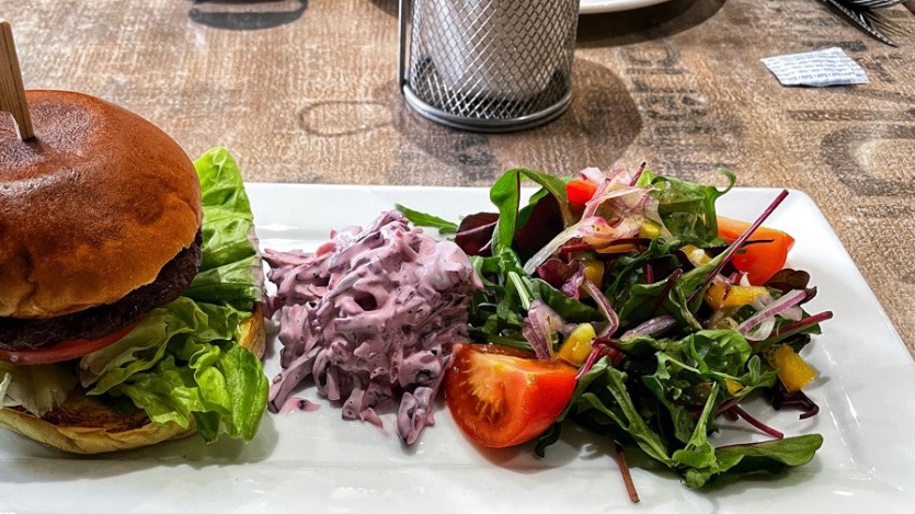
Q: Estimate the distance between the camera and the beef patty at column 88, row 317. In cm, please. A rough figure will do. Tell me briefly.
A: 40 centimeters from the camera.
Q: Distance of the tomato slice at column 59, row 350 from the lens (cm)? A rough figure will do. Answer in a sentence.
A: The depth is 40 centimeters.
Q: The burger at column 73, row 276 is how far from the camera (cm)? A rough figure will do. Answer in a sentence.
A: Its depth is about 38 centimeters.
